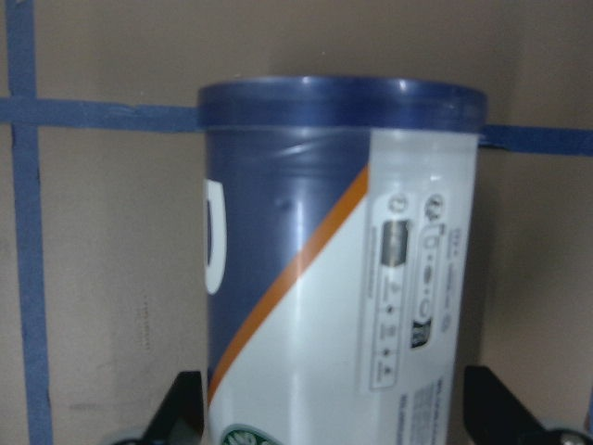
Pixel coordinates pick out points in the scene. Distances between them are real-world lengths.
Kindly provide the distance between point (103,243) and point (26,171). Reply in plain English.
Measured in 3D, the distance from point (103,243) to point (26,171) is 1.5 in.
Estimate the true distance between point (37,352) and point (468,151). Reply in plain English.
distance from point (37,352) to point (468,151) is roughly 6.9 in
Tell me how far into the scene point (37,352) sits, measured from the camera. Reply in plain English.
Point (37,352) has a depth from the camera of 6.8 in.
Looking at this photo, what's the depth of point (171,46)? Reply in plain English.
Relative to the camera, point (171,46) sits at a depth of 6.1 in.
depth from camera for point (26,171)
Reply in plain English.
By my estimate, point (26,171) is 6.3 in from the camera.
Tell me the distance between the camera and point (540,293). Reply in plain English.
From the lens, point (540,293) is about 6.8 in away.
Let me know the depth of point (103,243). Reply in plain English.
The picture puts point (103,243) at a depth of 6.5 in.
